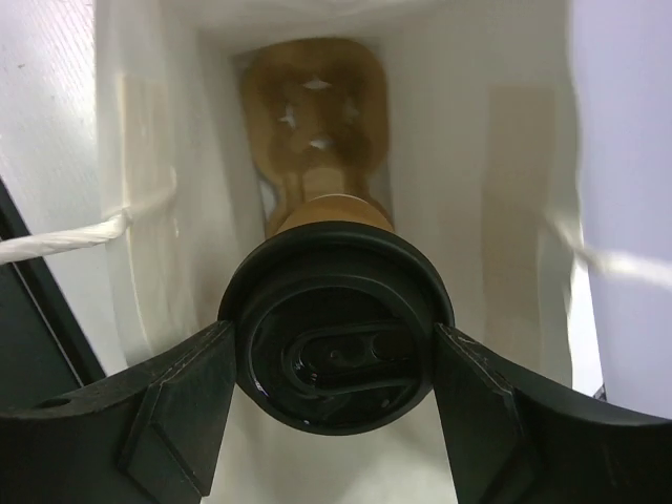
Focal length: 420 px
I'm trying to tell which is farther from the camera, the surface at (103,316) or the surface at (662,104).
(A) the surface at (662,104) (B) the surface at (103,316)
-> (A) the surface at (662,104)
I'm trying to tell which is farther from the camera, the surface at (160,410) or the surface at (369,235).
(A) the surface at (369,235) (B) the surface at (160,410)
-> (A) the surface at (369,235)
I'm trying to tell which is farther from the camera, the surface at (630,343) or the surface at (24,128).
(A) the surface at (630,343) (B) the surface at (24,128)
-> (A) the surface at (630,343)
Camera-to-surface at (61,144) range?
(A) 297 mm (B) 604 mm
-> (A) 297 mm
